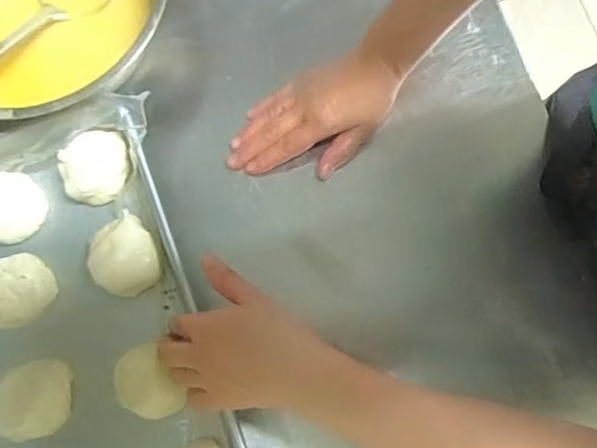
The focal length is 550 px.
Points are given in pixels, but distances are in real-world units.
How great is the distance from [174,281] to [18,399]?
0.160 m

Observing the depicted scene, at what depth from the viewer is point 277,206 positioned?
509 millimetres

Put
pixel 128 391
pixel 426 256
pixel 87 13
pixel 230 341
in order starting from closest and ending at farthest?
pixel 230 341
pixel 128 391
pixel 426 256
pixel 87 13

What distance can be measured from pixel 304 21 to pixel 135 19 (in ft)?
0.541

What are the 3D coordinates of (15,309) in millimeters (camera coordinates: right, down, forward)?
(-238, 73, 470)

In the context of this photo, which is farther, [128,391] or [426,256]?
[426,256]

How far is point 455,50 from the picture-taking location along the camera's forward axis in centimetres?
54.0

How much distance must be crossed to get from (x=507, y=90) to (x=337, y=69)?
0.169m

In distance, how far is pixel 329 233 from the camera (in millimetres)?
502

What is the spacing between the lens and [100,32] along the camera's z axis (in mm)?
554

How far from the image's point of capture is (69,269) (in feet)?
1.636

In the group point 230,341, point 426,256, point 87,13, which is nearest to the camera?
point 230,341

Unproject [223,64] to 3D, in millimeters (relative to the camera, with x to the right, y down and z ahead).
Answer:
(-74, -159, 566)

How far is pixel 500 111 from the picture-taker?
1.704 ft

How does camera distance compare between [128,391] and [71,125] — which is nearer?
[128,391]

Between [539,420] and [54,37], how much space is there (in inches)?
20.63

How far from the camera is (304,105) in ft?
1.600

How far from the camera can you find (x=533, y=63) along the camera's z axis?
4.766 ft

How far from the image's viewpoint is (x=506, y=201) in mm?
490

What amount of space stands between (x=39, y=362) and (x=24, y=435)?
59 mm

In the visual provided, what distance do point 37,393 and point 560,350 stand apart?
17.79 inches

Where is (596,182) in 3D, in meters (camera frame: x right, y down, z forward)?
(0.220, -0.030, 0.394)

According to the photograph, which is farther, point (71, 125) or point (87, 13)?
point (87, 13)
